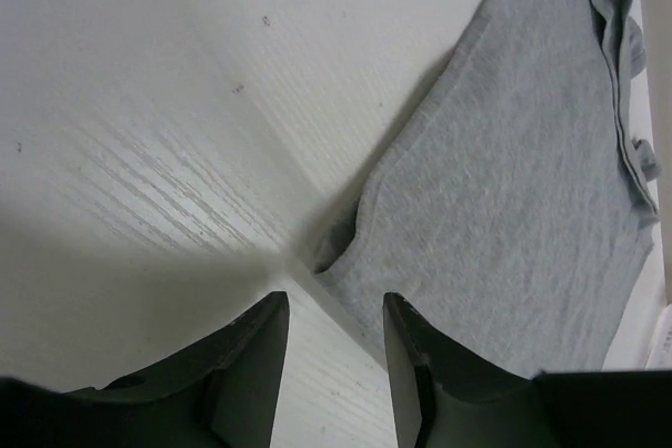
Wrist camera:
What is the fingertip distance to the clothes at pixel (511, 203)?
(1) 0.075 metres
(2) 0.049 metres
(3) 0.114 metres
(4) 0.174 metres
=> (4)
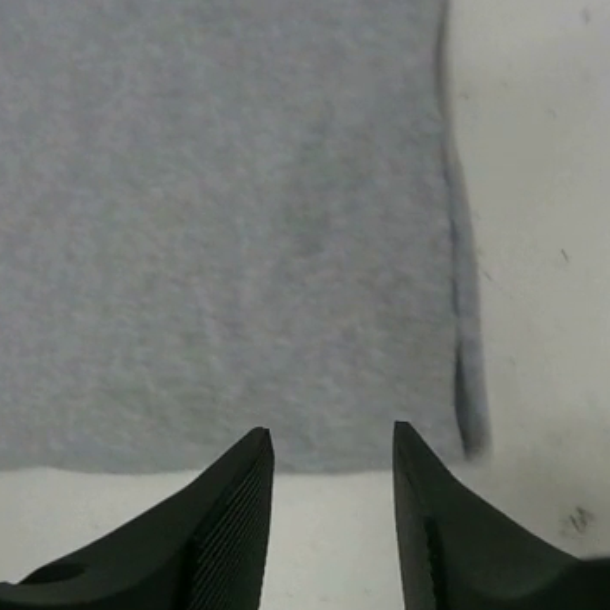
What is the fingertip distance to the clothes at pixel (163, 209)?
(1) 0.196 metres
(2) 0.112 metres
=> (1)
